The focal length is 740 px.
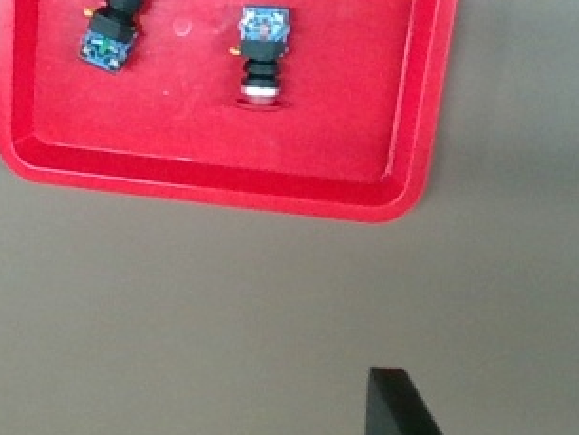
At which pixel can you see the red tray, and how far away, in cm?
[230,190], 57.3 cm

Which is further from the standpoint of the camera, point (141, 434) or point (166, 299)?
point (141, 434)

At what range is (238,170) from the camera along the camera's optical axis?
0.592m

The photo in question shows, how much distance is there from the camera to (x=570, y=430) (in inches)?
26.91

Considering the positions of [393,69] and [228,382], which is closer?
[393,69]

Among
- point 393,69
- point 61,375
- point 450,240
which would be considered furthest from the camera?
point 61,375

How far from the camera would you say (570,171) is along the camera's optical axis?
600 millimetres

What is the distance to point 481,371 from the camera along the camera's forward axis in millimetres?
663

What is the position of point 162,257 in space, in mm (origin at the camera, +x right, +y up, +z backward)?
(-108, -33, -622)

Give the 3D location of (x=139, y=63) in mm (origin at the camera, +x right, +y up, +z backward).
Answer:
(-119, 121, -564)

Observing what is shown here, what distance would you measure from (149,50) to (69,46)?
6.4 cm

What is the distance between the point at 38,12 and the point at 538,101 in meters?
0.392

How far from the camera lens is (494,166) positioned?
0.598m

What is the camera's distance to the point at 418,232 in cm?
61.7

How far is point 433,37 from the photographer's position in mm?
532

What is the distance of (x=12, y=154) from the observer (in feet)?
1.842

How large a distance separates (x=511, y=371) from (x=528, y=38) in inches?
11.01

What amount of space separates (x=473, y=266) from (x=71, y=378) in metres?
0.362
